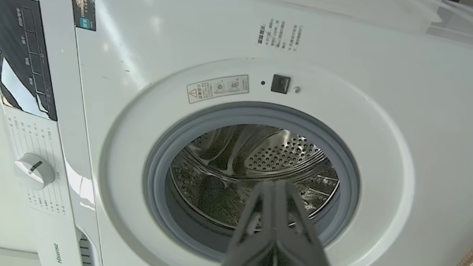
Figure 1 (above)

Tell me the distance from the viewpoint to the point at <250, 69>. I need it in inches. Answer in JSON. {"result_in": 17.2}
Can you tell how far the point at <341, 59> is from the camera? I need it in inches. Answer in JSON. {"result_in": 15.8}
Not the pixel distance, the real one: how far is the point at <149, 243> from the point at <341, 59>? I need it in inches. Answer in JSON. {"result_in": 17.8}
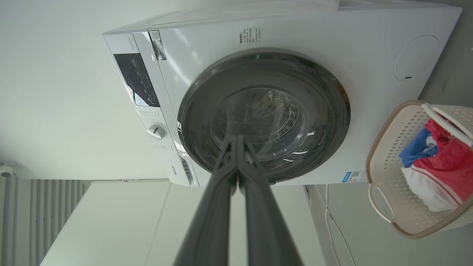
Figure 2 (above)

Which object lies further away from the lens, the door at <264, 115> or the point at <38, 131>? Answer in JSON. {"result": "point at <38, 131>"}
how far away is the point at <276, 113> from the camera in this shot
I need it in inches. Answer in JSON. {"result_in": 23.0}
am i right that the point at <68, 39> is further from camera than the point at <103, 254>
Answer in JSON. {"result": false}
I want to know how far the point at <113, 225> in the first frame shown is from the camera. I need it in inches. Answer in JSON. {"result_in": 22.9}
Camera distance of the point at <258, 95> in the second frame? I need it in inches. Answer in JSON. {"result_in": 21.0}
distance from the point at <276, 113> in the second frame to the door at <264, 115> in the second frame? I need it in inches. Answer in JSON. {"result_in": 1.5}
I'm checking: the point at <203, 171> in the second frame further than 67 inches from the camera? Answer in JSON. {"result": false}
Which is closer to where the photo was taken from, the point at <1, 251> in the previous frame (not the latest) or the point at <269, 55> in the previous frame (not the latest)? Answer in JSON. {"result": "point at <269, 55> in the previous frame (not the latest)"}
